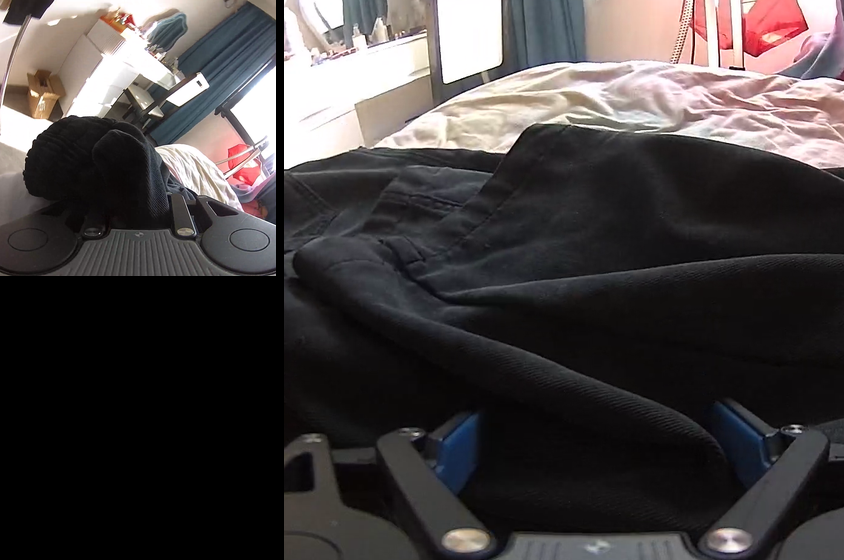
How much depth separates the spot at [829, 102] from the spot at [454, 24]? Answer in inches. Return JSON.
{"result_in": 28.3}
camera to the red garment @ [750, 8] distance pls
Answer in inches. Return JSON.
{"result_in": 42.0}
What's the camera's distance to the spot at [738, 25]? Answer in inches. Return JSON.
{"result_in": 42.6}
Is the spot at [657, 333] nearer the camera than the spot at [475, 73], or is it the reverse? Return JSON.
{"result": "spot at [657, 333]"}
How far is the red garment @ [750, 8] to the spot at [628, 18]? Answer in inches. Return JSON.
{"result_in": 23.4}
How far is the spot at [829, 102] from the spot at [548, 34]? Answer in inches. Return JSON.
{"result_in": 57.3}
Find the distance between the spot at [628, 18] and the camera. Answer in inches. Return JSON.
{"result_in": 60.4}
